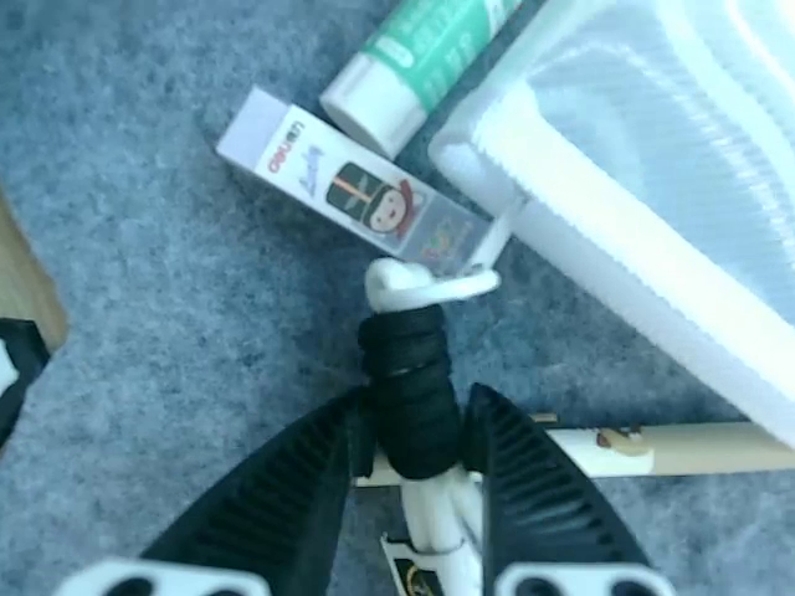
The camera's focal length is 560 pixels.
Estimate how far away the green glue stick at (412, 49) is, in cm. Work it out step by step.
Real span ≈ 2.0 cm
Opposite edges: (382, 24), (454, 84)
Apparent span = √((454 - 382)² + (84 - 24)²) = 94 px
Depth = focal length · real span / apparent span = 560 · 2.0 / 94 = 11.9 cm
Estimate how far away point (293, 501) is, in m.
0.092
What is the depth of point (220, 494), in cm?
9.1
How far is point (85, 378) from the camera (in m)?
0.125
